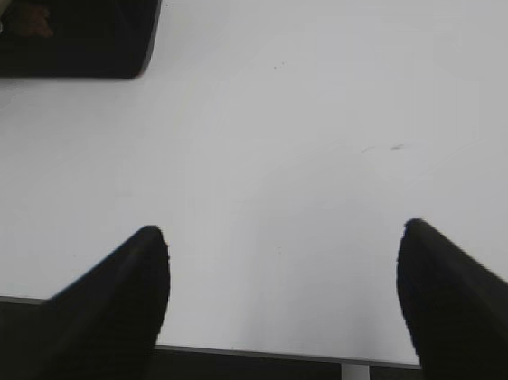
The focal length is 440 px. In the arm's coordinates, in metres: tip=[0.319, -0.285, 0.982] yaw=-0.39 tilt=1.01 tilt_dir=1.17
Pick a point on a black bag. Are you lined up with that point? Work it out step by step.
Black bag: pixel (80, 21)
Spot straight below the gripper: (276, 376)
Error right in the image: about -0.173 m
Error up in the image: about 0.282 m
Image right, in the arm's axes = (cos(yaw), sin(yaw)) = (cos(-0.39), sin(-0.39)) = (0.925, -0.380)
Image up, in the arm's axes = (-sin(yaw), cos(yaw)) = (0.380, 0.925)
Move = error right * image right + error up * image up = -0.173 * (0.925, -0.380) + 0.282 * (0.380, 0.925) = (-0.053, 0.327) m
Target = tip + move = (0.319, -0.285) + (-0.053, 0.327) = (0.266, 0.042) m
Length of the move = sqrt((-0.053)^2 + 0.327^2) = 0.331 m
Lined up (within 0.02 m)? 0.331 >= 0.02, so no
